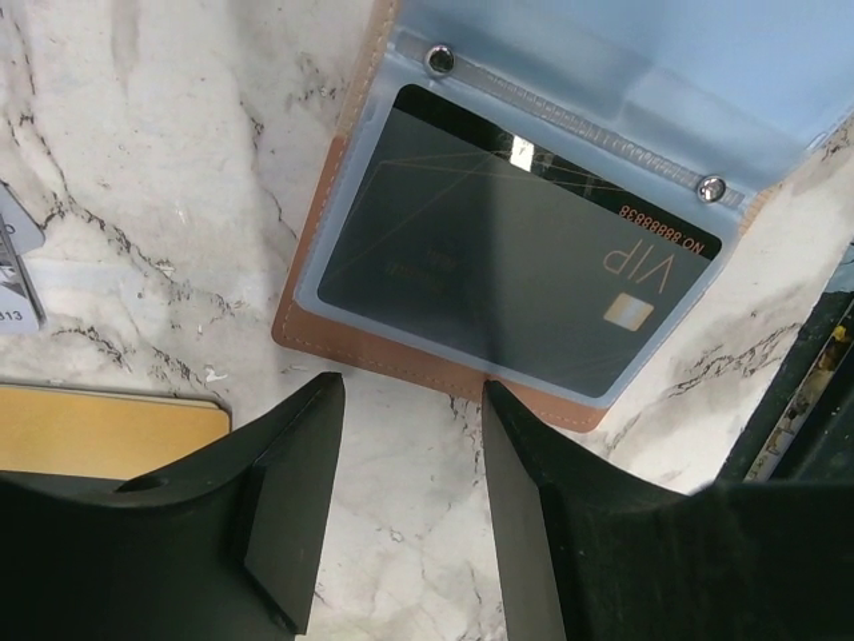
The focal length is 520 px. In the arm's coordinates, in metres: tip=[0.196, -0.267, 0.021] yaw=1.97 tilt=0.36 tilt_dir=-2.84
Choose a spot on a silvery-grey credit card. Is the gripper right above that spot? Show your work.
Silvery-grey credit card: pixel (24, 234)
Going straight down, the gripper lands at: (408, 384)
Error right in the image ≈ -0.093 m
Error up in the image ≈ 0.047 m
Image right, in the arm's axes = (cos(yaw), sin(yaw)) = (cos(1.97), sin(1.97)) = (-0.389, 0.921)
Image up, in the arm's axes = (-sin(yaw), cos(yaw)) = (-0.921, -0.389)
Move = error right * image right + error up * image up = -0.093 * (-0.389, 0.921) + 0.047 * (-0.921, -0.389) = (-0.007, -0.104) m
Goal = tip + move = (0.196, -0.267) + (-0.007, -0.104) = (0.189, -0.371) m
Length of the move = sqrt((-0.007)^2 + (-0.104)^2) = 0.104 m
Lined up (within 0.02 m)? 0.104 >= 0.02, so no
